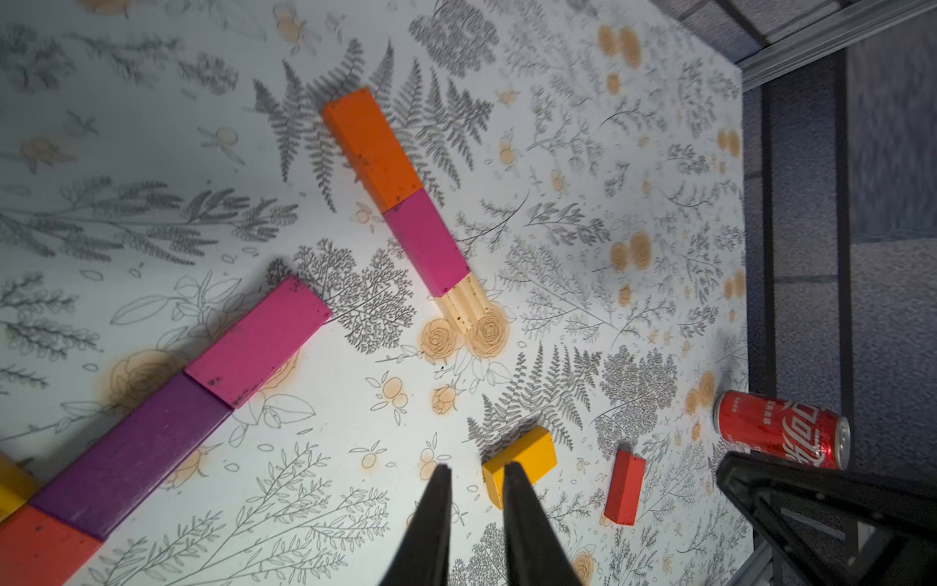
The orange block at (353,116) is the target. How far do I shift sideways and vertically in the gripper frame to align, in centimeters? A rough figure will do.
To line the gripper up with the orange block at (353,116) in its own frame, it should move 7 centimeters to the left and 9 centimeters up.
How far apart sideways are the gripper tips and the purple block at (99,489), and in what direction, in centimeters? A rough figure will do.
15 centimeters to the left or so.
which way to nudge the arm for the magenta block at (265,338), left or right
Left for the magenta block at (265,338).
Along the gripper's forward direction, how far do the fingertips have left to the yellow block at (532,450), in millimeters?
113 millimeters in the pointing direction.
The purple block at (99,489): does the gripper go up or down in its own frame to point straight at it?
In the tool frame, pointing straight at the purple block at (99,489) requires the gripper to move down.
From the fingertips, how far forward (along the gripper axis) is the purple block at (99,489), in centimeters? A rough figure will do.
Roughly 2 centimeters ahead of the tips.
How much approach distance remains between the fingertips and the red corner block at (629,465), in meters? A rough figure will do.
About 0.15 meters, forward only.
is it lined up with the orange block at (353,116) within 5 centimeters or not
nope
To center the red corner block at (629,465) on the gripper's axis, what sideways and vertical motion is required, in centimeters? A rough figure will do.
Go 15 centimeters to the right and 20 centimeters down.
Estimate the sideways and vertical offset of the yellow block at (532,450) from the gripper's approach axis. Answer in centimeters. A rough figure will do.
To line the gripper up with the yellow block at (532,450) in its own frame, it should move 5 centimeters to the right and 13 centimeters down.
